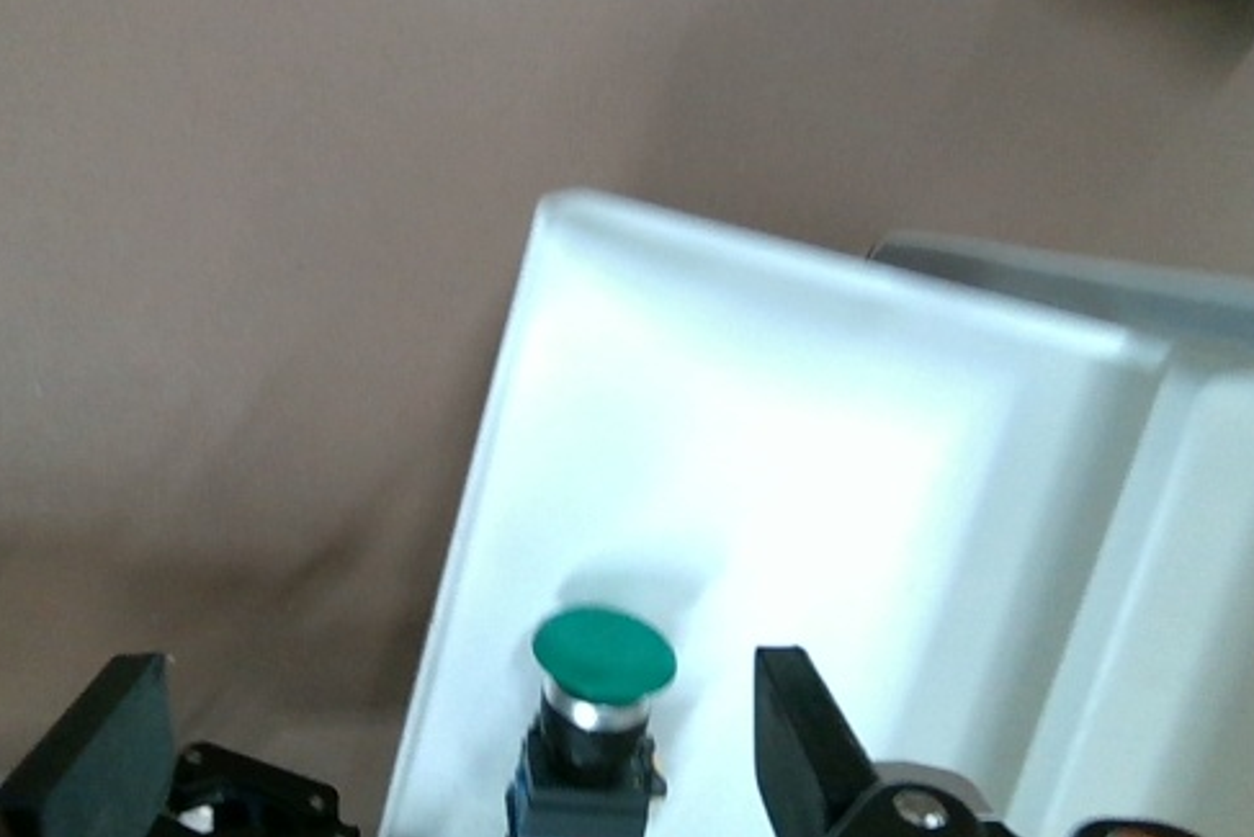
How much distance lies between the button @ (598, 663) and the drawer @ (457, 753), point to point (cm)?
Just about 5.2 cm.
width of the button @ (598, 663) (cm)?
3.5 cm wide.
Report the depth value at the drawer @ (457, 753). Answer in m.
0.264 m from the camera.
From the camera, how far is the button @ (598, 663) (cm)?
Its depth is about 24.5 cm.
